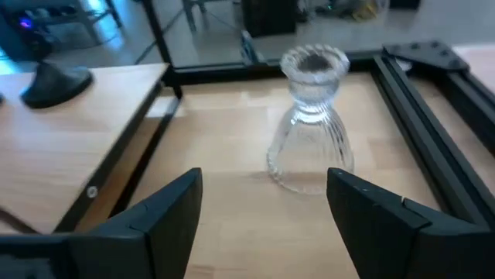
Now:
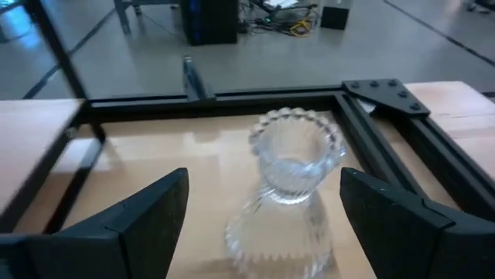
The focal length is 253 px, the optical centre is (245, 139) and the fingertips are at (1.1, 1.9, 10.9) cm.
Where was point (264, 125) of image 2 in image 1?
[293, 56]
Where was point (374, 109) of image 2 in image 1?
[412, 68]
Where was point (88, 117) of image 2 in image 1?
[171, 79]
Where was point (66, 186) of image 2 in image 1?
[156, 125]
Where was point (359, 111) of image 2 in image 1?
[395, 70]
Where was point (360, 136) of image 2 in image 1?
[393, 92]
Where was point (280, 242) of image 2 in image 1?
[310, 157]
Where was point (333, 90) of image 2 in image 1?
[374, 53]
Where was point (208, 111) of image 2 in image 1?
[260, 75]
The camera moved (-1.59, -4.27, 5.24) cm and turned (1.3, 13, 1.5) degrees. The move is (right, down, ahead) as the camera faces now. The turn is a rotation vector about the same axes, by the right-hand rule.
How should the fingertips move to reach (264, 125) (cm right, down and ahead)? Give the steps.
Match in image 1: (293, 56)
Lens distortion: small
Corrected for the turn = (293, 56) rotated by (-1.3, -13, -1.5) degrees = (233, 63)
Shift in y = 63 - 125 = -62 px
Pixels from centre = 63 - 139 = -76 px
Depth = (focal length · move down - pixels from centre · move ahead) / shift = (253 · (-4.27) - (-76) · 5.24) / (-62) = (-1080.31 - (-398.24)) / (-62) = -682.07 / (-62) = 11.0 cm
Right of the camera = (x - centre x) · depth / focal length = (264 - 245) · 11.0 / 253 = 0.8 cm
Down from the camera = (y - centre y) · depth / focal length = (125 - 139) · 11.0 / 253 = -0.6 cm
Offset = (right, down, depth) - fingertips = (0.8, -0.6, 11.0) - (1.1, 1.9, 10.9) = (-0.3, -2.5, 0.1) cm
Between the fingers? no
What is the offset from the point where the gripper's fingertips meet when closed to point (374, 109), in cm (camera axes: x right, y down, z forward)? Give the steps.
Match in image 1: (412, 68)
Lens distortion: small
Corrected for the turn = (412, 68) rotated by (-1.3, -13, -1.5) degrees = (337, 78)
Shift in x = 337 - 374 = -37 px
Pixels from centre = 337 - 245 = 92 px
Depth = (focal length · move right - pixels from centre · move ahead) / shift = (253 · (-1.59) - 92 · 5.24) / (-37) = (-402.27 - 482.08) / (-37) = -884.35 / (-37) = 23.9 cm
Right of the camera = (x - centre x) · depth / focal length = (374 - 245) · 23.9 / 253 = 12.2 cm
Down from the camera = (y - centre y) · depth / focal length = (109 - 139) · 23.9 / 253 = -2.8 cm
Offset = (right, down, depth) - fingertips = (12.2, -2.8, 23.9) - (1.1, 1.9, 10.9) = (11.1, -4.7, 13.0) cm
Between the fingers? no
